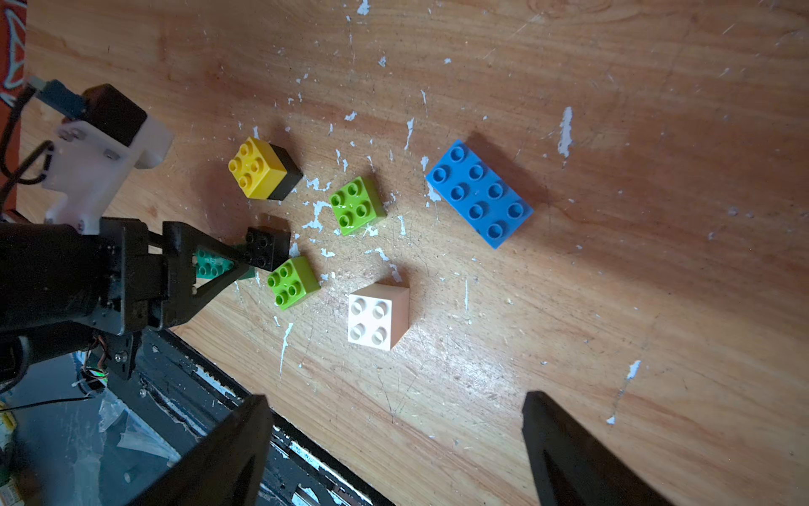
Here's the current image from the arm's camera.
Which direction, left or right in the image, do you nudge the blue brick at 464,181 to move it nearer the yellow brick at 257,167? left
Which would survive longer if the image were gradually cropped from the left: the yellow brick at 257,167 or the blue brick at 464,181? the blue brick
